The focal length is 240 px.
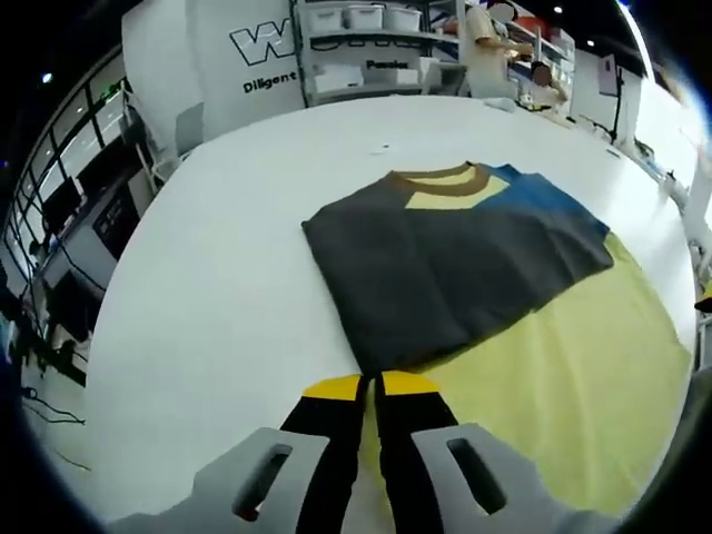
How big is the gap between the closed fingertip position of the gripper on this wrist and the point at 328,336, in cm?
2.6

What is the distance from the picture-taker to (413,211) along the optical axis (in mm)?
208

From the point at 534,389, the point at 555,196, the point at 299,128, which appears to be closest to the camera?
the point at 534,389

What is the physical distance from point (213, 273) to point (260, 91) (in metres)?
2.407

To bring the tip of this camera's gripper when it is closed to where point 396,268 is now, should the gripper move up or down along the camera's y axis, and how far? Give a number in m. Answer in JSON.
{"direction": "up", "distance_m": 0.049}

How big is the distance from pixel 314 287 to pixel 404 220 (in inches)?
3.78

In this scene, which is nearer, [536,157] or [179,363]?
[179,363]

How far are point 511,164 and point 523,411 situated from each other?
34.7cm

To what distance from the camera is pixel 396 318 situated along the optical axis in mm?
140

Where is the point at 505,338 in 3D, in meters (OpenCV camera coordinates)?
(0.091, 0.045, 0.124)

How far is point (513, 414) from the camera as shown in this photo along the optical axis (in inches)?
3.66

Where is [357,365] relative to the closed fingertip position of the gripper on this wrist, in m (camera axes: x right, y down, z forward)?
(0.000, 0.006, 0.004)

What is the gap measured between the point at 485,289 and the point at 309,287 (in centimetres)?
12.4

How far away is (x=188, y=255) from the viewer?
210 mm

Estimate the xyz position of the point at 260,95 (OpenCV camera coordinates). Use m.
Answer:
(-0.977, -1.670, 1.691)

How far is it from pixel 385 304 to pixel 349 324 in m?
0.026

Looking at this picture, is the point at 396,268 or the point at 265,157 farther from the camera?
the point at 265,157

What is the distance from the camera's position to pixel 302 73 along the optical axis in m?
1.695

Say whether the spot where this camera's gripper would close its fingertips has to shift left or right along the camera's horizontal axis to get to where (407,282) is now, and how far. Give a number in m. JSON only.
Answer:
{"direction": "right", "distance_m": 0.034}

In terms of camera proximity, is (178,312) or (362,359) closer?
(362,359)

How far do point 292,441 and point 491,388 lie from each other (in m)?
0.109

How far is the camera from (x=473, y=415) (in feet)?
0.322

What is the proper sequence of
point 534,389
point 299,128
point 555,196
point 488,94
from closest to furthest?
1. point 534,389
2. point 555,196
3. point 299,128
4. point 488,94

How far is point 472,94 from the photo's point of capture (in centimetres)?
88.2

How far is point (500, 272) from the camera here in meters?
0.153

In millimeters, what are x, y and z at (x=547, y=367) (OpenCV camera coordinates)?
(119, 64, 105)

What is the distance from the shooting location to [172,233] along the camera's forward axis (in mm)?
248
